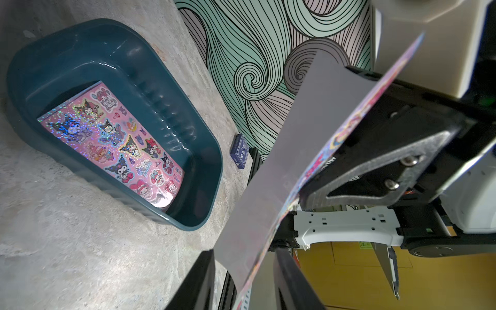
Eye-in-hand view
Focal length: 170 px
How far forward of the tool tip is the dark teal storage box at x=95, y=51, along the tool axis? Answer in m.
0.172
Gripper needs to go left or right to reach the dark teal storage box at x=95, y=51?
left
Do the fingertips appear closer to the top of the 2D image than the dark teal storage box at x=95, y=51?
no
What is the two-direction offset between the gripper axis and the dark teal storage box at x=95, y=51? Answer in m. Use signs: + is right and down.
[-0.174, -0.101]
